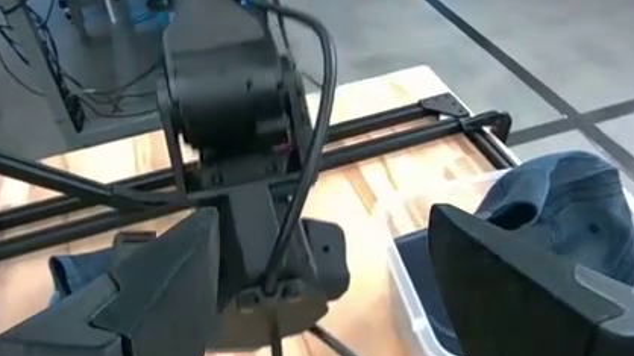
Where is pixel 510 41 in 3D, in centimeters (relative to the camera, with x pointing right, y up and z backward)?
(100.0, 71.1, -257.6)

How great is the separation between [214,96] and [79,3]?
2955 mm

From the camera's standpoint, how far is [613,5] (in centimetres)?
281.5

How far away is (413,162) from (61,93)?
4.468ft

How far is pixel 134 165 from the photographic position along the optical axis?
75.9 cm

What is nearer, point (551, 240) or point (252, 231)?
point (252, 231)

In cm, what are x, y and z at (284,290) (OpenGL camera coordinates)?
(-1.7, -5.7, -25.7)

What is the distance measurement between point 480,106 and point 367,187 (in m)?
1.650

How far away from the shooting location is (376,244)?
25.89 inches

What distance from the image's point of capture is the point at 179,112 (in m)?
0.260

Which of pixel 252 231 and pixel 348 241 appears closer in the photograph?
pixel 252 231

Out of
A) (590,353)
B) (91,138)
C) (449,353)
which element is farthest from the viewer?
(91,138)

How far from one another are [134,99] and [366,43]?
1.265 metres

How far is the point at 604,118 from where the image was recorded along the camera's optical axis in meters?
2.133

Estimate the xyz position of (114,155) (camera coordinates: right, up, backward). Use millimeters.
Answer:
(-327, 37, -776)

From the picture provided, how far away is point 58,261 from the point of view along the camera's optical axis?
1.748 ft

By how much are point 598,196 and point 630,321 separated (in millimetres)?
443

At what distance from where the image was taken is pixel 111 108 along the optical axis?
187.2cm

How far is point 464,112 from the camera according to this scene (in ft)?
2.637

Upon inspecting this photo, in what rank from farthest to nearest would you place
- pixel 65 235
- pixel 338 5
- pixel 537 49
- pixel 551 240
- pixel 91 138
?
pixel 338 5 > pixel 537 49 > pixel 91 138 > pixel 65 235 > pixel 551 240

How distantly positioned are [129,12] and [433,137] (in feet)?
7.556

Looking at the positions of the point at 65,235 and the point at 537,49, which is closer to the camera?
the point at 65,235

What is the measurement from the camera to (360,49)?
2.553m
